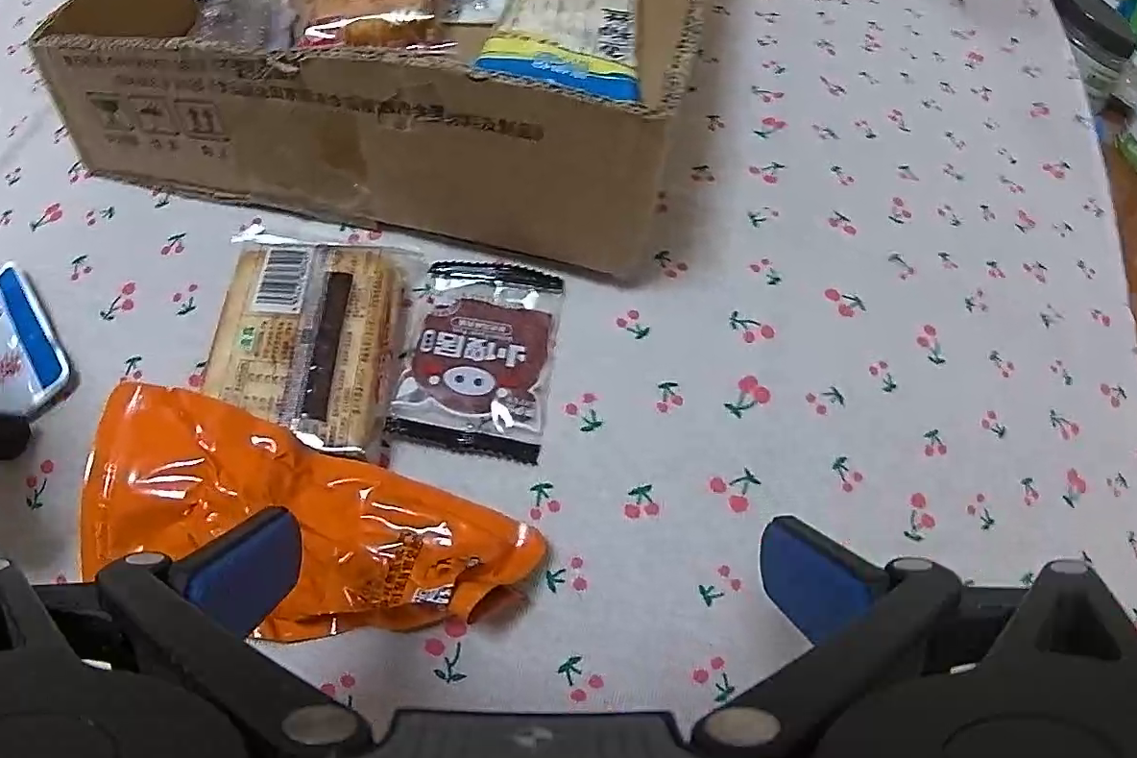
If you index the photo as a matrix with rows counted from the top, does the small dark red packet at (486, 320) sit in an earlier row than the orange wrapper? yes
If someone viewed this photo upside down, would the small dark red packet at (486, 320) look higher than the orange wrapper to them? no
